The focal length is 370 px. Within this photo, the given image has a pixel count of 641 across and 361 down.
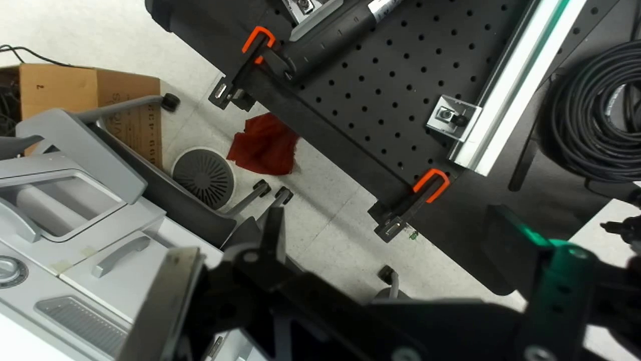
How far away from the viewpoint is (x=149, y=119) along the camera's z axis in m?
1.208

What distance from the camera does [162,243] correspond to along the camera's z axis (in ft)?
2.300

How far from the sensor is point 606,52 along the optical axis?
395 mm

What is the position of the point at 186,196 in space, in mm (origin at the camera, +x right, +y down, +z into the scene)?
(-301, 37, 831)

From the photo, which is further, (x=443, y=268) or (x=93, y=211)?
(x=443, y=268)

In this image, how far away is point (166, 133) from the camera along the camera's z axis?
1315 mm

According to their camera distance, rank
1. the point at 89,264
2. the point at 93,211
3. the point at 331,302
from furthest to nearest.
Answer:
1. the point at 93,211
2. the point at 89,264
3. the point at 331,302

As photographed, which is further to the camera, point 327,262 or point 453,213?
point 327,262

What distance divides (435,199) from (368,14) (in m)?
0.233

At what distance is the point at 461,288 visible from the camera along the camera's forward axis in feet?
4.225

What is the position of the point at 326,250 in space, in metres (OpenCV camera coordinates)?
(0.023, 0.256, 1.331)

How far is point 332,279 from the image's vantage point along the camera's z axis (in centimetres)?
134.9

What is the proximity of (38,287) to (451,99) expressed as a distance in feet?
1.807

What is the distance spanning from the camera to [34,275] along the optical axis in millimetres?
475

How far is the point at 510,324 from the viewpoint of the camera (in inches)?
3.42

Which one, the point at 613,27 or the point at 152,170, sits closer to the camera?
the point at 613,27

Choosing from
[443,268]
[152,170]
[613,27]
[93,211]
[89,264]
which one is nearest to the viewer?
[613,27]

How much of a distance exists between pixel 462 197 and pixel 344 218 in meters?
0.850

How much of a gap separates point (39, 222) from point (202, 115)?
78.2 cm

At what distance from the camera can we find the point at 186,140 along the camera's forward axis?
1311 mm

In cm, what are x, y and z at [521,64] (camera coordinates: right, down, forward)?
(20.6, -11.8, 37.6)

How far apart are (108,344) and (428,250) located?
3.424 feet

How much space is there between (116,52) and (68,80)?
403 millimetres
